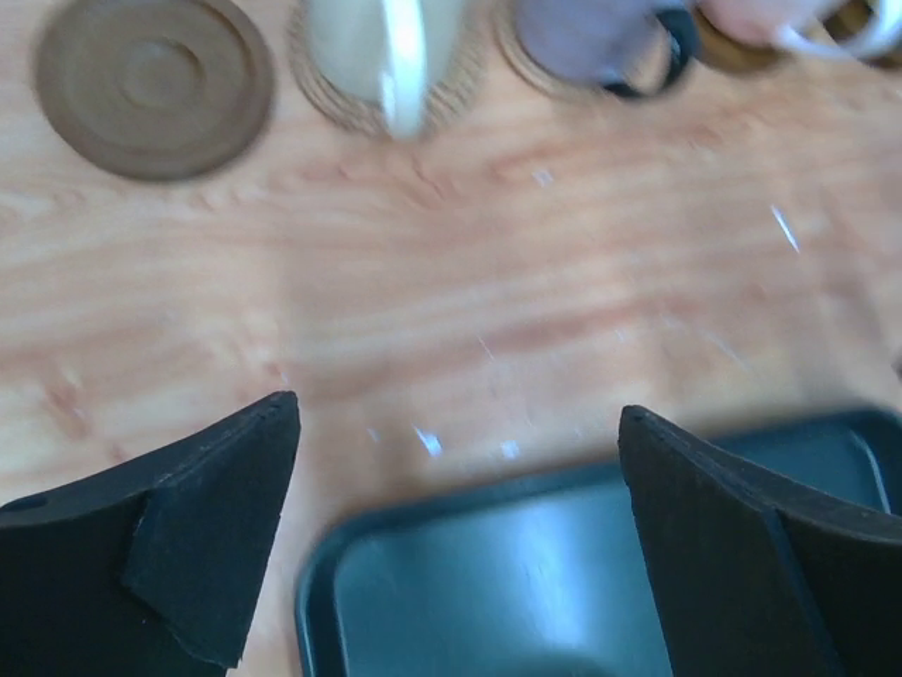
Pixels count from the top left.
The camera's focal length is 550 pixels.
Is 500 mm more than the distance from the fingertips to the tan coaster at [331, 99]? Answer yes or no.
yes
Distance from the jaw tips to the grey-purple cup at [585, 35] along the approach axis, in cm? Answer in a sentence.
The grey-purple cup at [585, 35] lies ahead of the gripper tips, along the gripper axis, by 21.2 cm.
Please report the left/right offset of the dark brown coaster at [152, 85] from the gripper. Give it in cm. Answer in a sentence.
To be in line with the dark brown coaster at [152, 85], the fingertips should slide 15.7 cm left.
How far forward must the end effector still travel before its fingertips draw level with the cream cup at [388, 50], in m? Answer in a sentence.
The remaining forward travel before the fingers are even with the cream cup at [388, 50] is 0.155 m.
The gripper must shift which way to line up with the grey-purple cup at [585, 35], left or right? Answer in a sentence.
Relative to the gripper, the grey-purple cup at [585, 35] is on the right.
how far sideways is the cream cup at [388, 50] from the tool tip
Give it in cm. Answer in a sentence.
The side offset from the fingertips to the cream cup at [388, 50] works out to 3.2 cm left.
